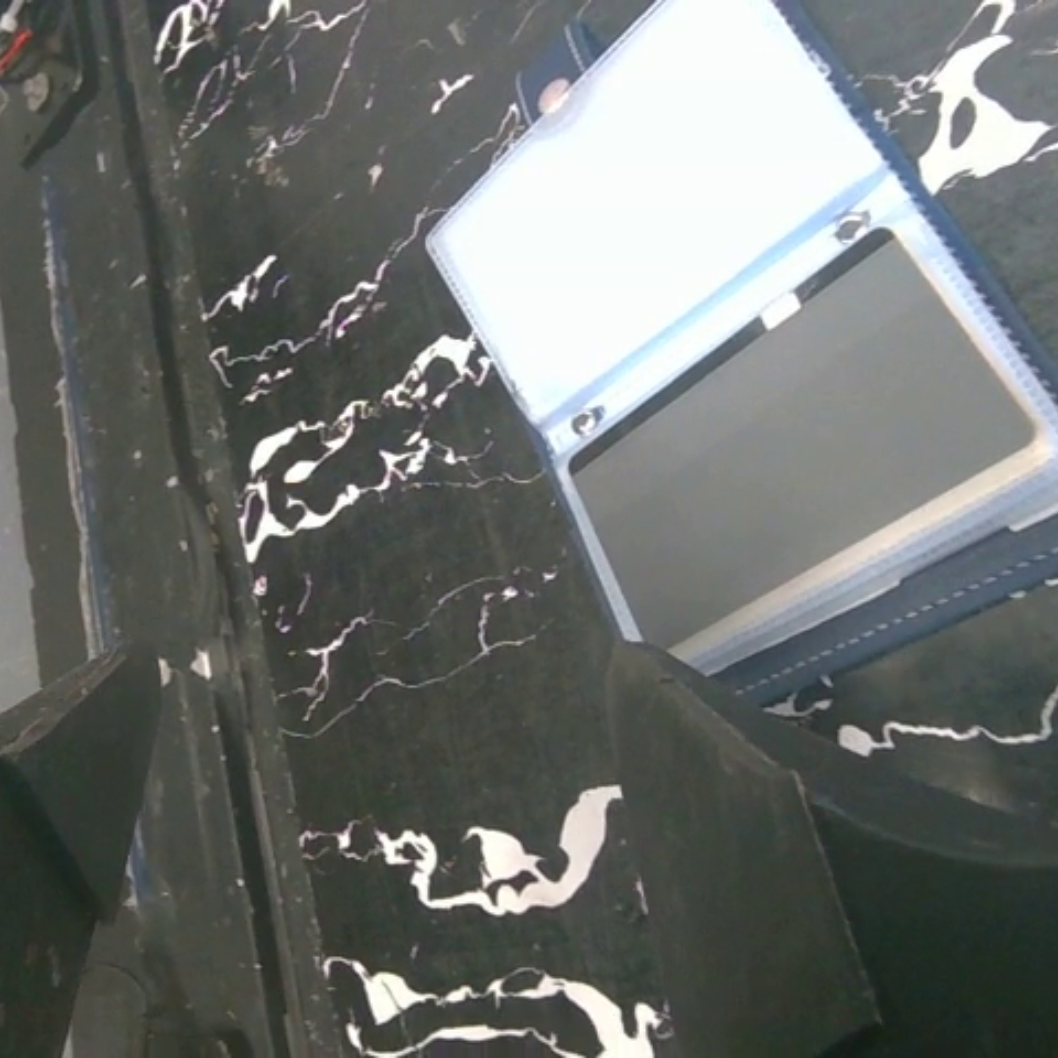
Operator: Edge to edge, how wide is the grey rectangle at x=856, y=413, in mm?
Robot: 49 millimetres.
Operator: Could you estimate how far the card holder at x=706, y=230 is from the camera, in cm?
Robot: 21.2 centimetres.
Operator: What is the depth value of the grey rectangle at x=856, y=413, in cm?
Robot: 18.7 centimetres.
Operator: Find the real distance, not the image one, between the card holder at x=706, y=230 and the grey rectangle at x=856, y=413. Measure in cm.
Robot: 5.5 centimetres.
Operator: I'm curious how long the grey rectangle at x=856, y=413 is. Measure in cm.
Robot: 8.4 centimetres.
